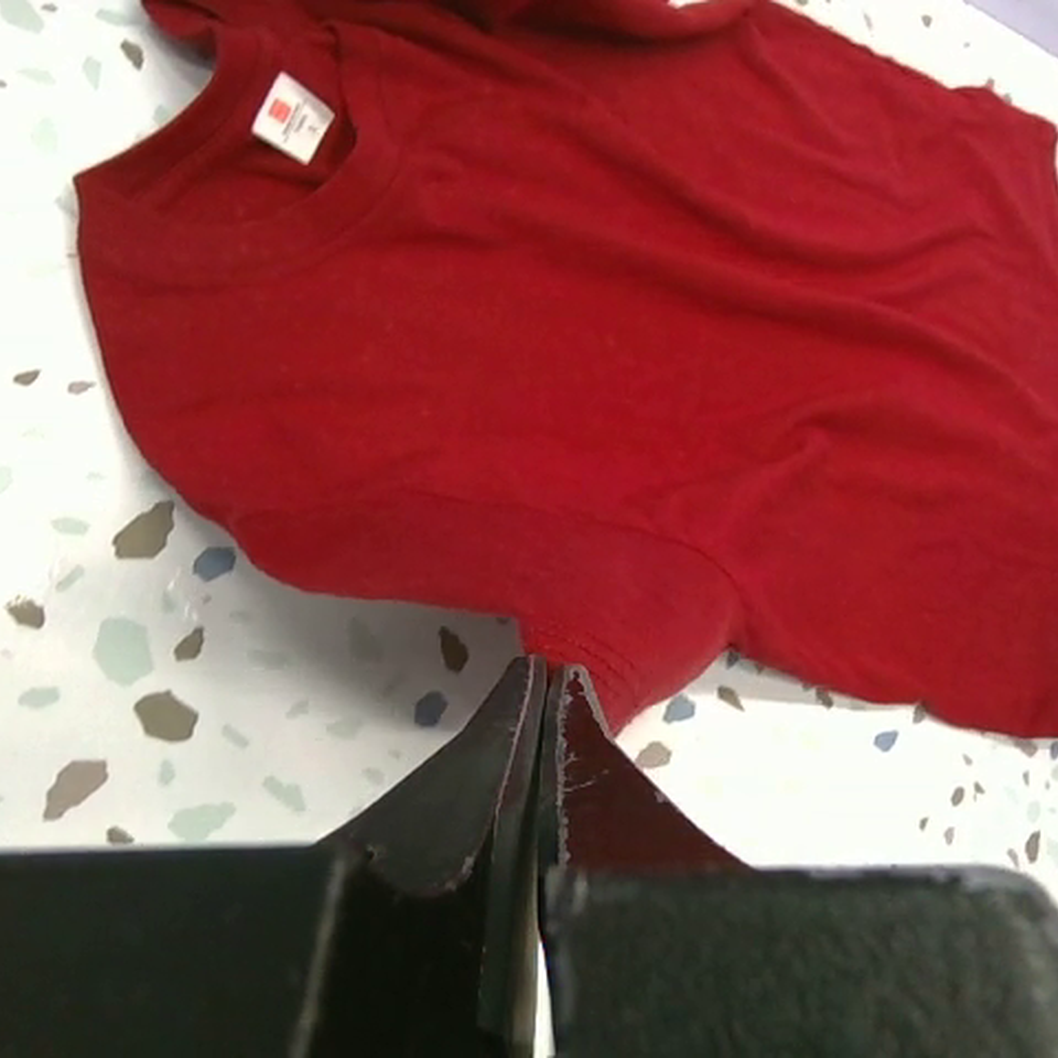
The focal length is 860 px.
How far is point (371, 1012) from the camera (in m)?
0.042
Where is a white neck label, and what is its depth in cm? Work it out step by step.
Position in the image: (292, 113)
Opposite edges: (278, 148), (308, 91)
Size in the image = sqrt((308 - 278)^2 + (148 - 91)^2) = 64 px
Real size ≈ 2.7 cm
Distance = focal length * real size / size in the image = 860 * 2.7 / 64 = 36.3 cm
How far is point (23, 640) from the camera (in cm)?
28.2
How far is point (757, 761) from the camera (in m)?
0.417
